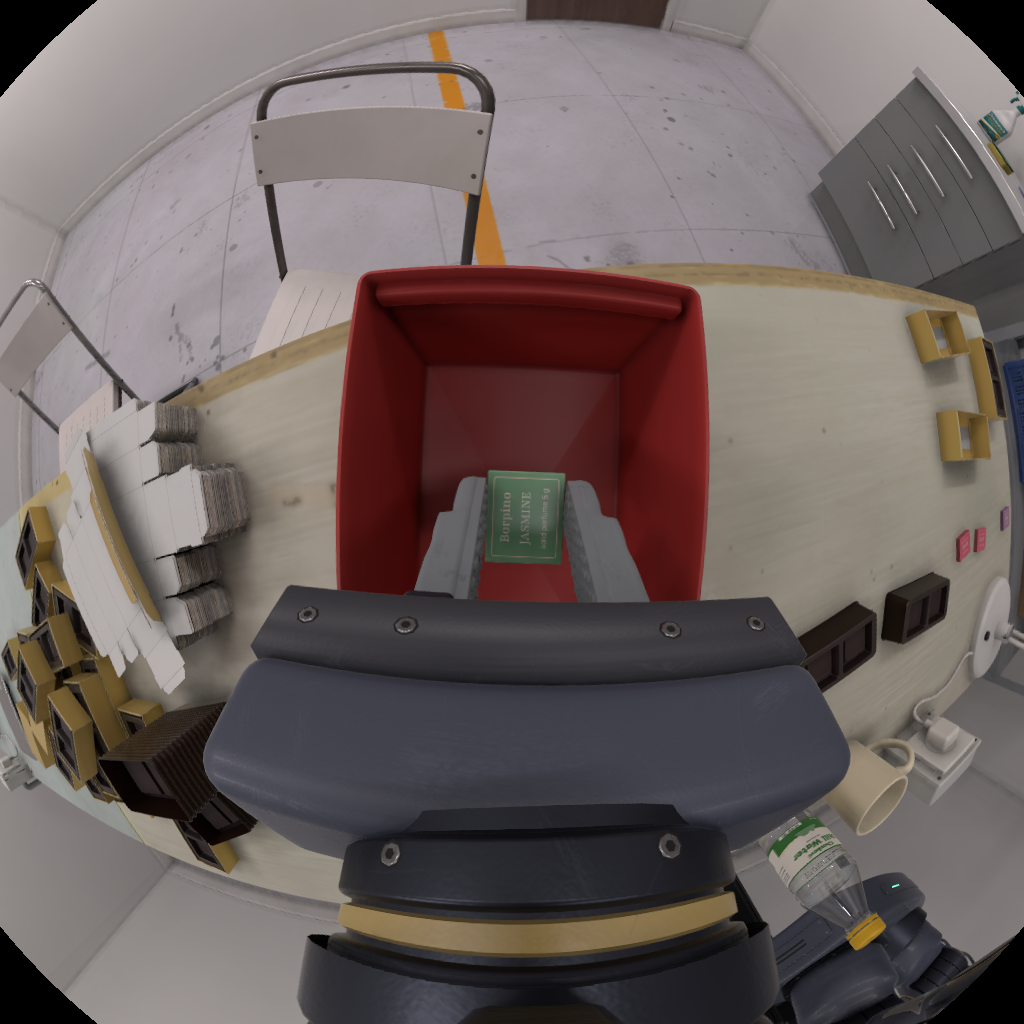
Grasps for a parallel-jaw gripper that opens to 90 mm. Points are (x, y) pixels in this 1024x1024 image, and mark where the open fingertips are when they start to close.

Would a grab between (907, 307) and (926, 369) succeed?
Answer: Yes

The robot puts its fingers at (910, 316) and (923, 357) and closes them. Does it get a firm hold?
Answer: No

